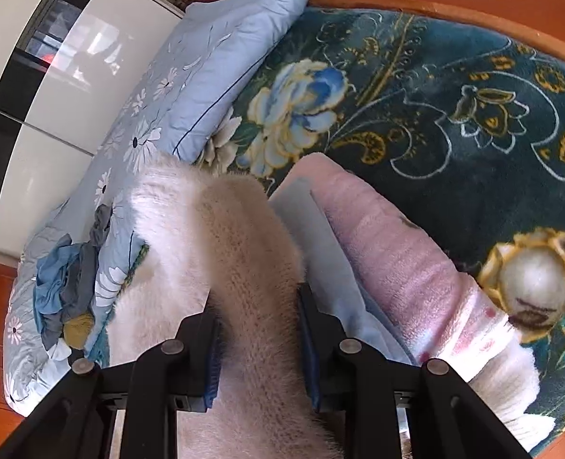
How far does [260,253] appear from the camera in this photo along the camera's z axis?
126mm

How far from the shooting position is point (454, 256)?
204 millimetres

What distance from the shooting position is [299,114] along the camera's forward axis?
0.374 metres

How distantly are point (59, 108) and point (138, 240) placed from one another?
144.6 centimetres

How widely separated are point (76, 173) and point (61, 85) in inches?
23.55

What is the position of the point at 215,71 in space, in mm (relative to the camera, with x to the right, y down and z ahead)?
(-115, -279, 454)

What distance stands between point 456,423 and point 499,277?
0.175 m

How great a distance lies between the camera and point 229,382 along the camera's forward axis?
100 millimetres

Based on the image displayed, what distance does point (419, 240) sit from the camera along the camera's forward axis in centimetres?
17.8

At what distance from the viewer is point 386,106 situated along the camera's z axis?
285 mm

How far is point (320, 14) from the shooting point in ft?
1.394

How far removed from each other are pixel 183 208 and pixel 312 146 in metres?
0.232

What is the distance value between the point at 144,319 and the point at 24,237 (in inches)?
89.12

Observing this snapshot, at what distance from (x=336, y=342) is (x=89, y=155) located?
78.37 inches

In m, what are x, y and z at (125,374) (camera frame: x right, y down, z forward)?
(-0.045, 0.043, 0.069)

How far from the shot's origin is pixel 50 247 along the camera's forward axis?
4.048 feet

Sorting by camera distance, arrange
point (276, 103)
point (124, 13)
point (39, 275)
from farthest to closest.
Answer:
point (124, 13)
point (39, 275)
point (276, 103)

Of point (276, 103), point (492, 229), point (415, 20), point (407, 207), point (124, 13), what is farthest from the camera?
point (124, 13)

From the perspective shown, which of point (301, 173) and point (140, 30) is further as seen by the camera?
point (140, 30)

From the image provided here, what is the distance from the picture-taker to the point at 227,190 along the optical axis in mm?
146

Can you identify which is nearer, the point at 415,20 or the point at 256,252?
the point at 256,252

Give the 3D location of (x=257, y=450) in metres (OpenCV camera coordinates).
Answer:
(-0.007, 0.082, 0.085)

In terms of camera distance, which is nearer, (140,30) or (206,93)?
(206,93)
